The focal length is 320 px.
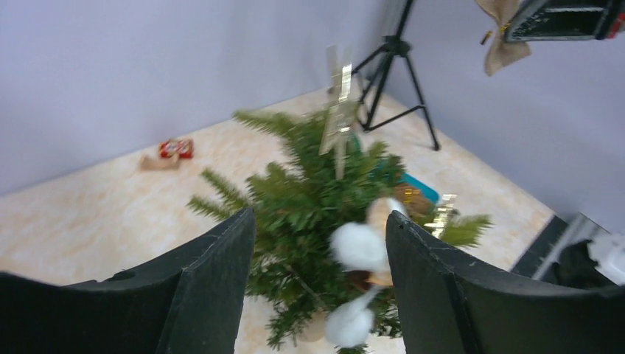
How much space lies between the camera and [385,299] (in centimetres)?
24.8

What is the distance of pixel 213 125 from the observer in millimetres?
813

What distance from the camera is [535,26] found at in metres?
0.27

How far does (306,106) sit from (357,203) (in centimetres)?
71.9

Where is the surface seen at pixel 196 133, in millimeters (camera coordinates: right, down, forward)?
(-299, -107, 784)

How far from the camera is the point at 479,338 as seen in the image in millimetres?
62

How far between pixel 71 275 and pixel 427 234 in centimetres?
62.1

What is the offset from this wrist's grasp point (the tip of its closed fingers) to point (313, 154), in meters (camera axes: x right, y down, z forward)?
(-0.003, -0.037, 0.108)

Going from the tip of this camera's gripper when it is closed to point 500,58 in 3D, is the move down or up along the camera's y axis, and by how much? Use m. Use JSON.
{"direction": "up", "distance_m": 0.129}

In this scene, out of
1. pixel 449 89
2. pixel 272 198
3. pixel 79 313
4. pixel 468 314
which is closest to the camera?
pixel 79 313

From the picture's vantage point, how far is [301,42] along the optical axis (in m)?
0.85

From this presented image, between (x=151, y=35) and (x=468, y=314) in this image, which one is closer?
(x=468, y=314)

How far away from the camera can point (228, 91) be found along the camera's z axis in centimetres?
78.9

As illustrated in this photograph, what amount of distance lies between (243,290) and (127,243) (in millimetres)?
544

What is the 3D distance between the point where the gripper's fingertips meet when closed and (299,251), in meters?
0.12

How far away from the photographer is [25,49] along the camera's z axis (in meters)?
0.49

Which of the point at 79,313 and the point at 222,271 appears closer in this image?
the point at 79,313

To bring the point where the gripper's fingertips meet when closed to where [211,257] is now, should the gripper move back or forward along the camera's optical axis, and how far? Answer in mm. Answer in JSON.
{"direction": "back", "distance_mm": 58}

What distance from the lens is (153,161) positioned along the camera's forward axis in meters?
0.69

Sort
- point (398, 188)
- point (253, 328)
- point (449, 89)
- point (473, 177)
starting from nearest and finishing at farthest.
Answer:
point (398, 188) → point (253, 328) → point (473, 177) → point (449, 89)

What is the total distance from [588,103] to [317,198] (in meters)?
0.76

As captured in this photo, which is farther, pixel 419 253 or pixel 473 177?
pixel 473 177

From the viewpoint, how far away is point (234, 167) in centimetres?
73.0

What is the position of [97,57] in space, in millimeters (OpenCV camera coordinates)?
(-389, -212, 557)

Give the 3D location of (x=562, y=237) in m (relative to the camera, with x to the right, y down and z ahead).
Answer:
(0.580, 0.142, 0.744)

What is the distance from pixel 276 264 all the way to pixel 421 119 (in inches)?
32.69

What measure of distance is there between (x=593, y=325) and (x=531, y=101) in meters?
0.91
